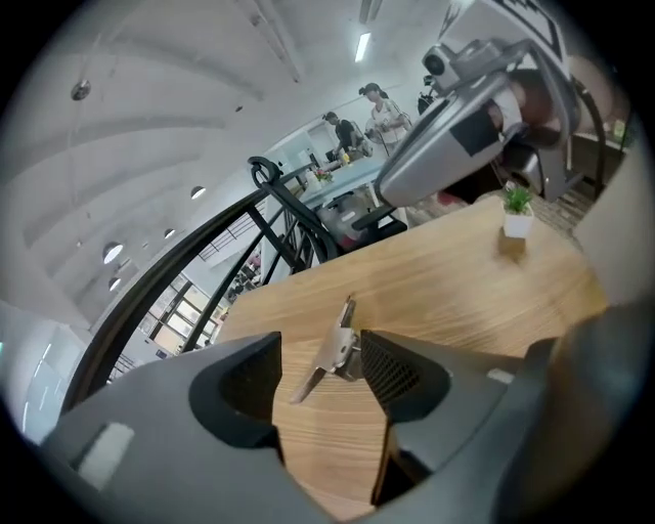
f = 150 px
(1) The surface at column 382, row 222 is how far from the camera?
Solution: approx. 36.6 in
(2) Which is closest to the camera between the surface at column 289, row 118 and the surface at column 388, row 267?
Solution: the surface at column 388, row 267
(3) Which has the larger distance to the camera, the surface at column 189, row 212 or the surface at column 395, row 314?
Solution: the surface at column 189, row 212
(4) Report the depth value at the surface at column 200, row 343.
Solution: approx. 233.9 in
(5) Determine whether the surface at column 337, row 322 is positioned at a distance of less than 4 in from the camera.
Solution: no
